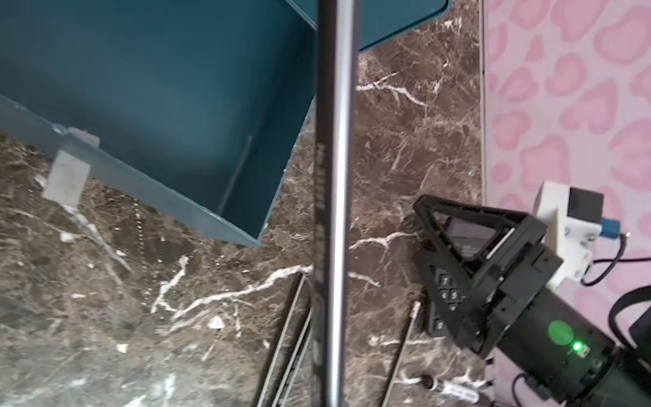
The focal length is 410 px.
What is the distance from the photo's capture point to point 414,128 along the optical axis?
50.8 centimetres

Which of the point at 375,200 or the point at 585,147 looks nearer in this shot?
the point at 375,200

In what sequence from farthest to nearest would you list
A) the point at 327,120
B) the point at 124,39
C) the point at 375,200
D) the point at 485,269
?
1. the point at 375,200
2. the point at 485,269
3. the point at 124,39
4. the point at 327,120

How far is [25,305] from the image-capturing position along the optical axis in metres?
0.27

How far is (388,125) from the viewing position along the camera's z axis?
480 mm

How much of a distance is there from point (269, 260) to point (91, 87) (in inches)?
7.78

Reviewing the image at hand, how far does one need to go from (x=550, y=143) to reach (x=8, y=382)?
680 millimetres

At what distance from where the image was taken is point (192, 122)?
0.26 metres

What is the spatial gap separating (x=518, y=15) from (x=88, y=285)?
696mm

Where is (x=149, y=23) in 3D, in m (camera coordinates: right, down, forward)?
(-0.105, -0.100, 0.248)

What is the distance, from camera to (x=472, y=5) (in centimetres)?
59.9

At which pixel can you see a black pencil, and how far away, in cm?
[334, 96], 6.6 cm

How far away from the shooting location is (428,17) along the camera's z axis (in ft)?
0.64

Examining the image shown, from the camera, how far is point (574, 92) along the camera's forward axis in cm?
60.0

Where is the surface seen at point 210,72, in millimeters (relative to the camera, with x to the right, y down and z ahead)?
(-74, -79, 268)

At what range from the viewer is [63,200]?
19.0 cm

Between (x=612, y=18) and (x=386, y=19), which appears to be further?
(x=612, y=18)

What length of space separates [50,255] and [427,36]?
0.47 meters
